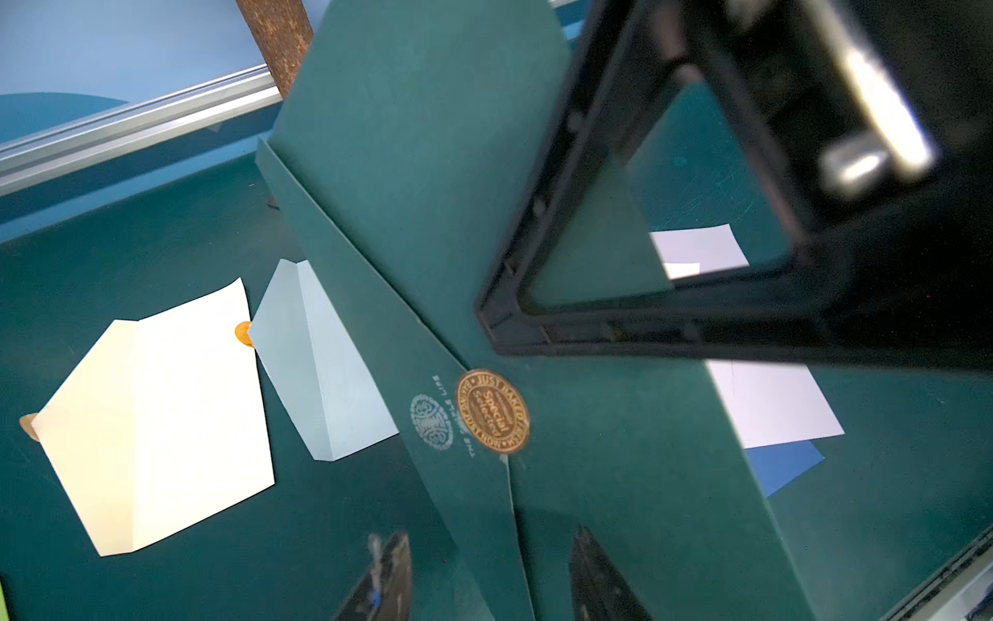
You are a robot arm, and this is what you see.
Which is nearer to bumping into the top border of the picture: the dark green envelope or the gold seal? Answer: the dark green envelope
Ranking the objects by how close they appear to the image's bottom edge, closest first, does the gold seal rank above the dark green envelope? Answer: yes
